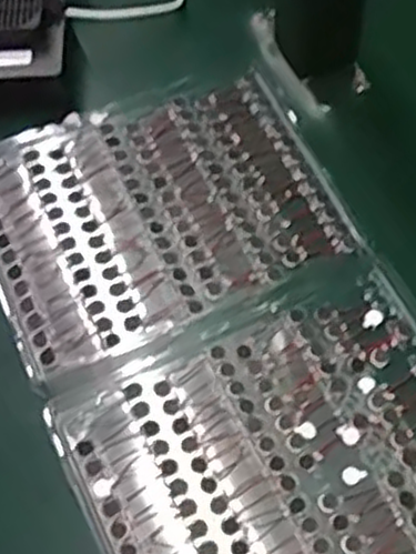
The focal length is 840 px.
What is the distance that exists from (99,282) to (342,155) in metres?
0.191

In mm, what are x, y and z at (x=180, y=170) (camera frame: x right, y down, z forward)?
(-17, -67, 533)

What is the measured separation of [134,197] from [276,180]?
0.292 feet

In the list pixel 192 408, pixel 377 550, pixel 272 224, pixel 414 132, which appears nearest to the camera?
pixel 377 550

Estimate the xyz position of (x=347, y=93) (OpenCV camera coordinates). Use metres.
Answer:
(0.093, -0.121, 0.553)

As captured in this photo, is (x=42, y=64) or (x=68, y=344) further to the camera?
(x=42, y=64)

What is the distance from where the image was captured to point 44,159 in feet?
1.768

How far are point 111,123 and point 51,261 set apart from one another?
10.6 centimetres

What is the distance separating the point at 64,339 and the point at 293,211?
6.18 inches

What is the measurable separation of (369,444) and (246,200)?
0.169m

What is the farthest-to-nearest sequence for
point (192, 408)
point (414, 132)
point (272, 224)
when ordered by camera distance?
point (414, 132) > point (272, 224) > point (192, 408)

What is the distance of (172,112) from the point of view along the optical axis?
0.552 m

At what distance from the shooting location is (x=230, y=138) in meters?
0.543

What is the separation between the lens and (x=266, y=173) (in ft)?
1.732

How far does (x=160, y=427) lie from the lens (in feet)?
1.463

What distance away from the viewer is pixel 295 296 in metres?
0.480

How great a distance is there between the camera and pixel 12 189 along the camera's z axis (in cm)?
53.0

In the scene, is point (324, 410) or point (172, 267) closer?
point (324, 410)

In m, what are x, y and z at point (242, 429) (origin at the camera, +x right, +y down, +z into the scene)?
(0.018, 0.081, 0.445)

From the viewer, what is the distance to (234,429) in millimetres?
446

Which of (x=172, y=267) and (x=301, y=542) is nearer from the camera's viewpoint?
(x=301, y=542)

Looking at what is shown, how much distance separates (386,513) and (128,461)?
137 millimetres

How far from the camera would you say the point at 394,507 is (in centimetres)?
41.8
